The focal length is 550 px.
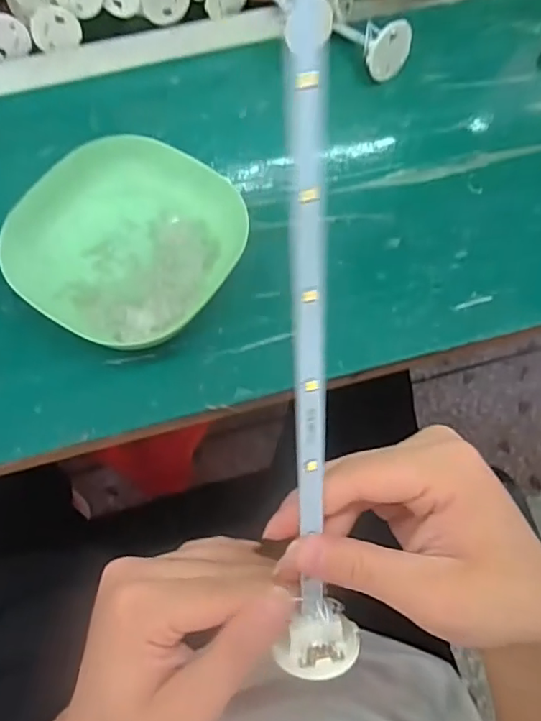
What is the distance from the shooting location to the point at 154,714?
0.658 feet

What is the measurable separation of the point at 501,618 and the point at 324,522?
7.5 cm

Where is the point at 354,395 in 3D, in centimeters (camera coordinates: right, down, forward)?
(11.3, 4.9, 76.2)

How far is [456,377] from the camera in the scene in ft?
3.889

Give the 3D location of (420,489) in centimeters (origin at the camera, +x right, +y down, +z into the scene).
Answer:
(5.7, 5.0, 21.2)

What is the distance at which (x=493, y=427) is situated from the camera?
1136 mm

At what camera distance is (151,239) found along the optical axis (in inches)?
14.78

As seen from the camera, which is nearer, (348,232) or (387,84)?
(348,232)

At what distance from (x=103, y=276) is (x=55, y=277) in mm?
31

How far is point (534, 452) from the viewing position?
1.116 m

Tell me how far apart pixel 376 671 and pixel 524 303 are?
26.7cm

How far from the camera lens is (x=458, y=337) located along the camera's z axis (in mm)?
358

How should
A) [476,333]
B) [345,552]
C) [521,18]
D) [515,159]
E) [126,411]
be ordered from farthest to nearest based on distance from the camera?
[521,18] → [515,159] → [476,333] → [126,411] → [345,552]

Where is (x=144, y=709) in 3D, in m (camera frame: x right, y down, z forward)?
(-0.048, 0.134, 0.200)

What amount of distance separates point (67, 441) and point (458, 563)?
0.222 metres

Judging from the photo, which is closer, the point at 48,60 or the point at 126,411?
the point at 126,411

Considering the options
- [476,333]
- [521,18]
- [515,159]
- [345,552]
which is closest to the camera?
[345,552]

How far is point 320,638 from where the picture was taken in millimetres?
230

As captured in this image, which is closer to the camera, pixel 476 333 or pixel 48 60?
pixel 476 333

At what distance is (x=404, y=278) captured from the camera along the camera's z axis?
1.223 feet

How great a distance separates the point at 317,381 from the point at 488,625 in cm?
11.4

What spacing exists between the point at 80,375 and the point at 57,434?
0.129 feet

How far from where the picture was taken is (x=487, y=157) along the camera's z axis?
418 mm
